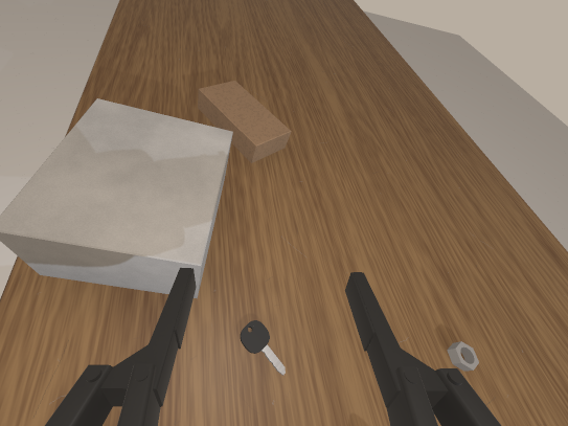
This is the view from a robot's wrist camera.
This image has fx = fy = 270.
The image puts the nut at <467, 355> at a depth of 10.2 inches.
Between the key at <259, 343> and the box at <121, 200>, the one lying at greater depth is the key.
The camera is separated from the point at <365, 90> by 20.2 inches.
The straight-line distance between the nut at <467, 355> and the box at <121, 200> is 12.5 inches.
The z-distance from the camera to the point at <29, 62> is 60.3 inches.
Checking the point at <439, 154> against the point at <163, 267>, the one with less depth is the point at <163, 267>.
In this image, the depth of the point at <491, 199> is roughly 16.6 inches.
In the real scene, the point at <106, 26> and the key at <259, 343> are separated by 108.9 inches, point to point.
